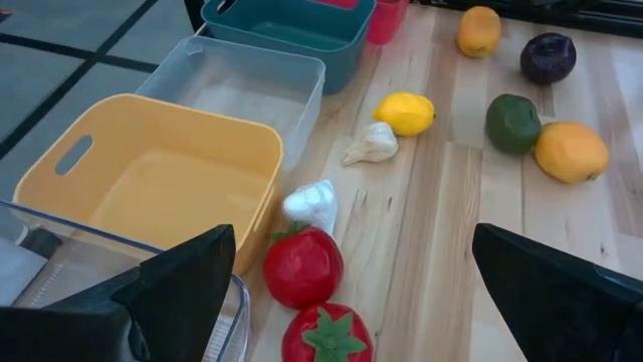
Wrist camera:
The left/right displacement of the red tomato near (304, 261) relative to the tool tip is 26 millimetres left.
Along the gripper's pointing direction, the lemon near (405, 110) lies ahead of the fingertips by 280 millimetres.
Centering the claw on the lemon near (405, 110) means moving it 81 millimetres right and 9 millimetres up.
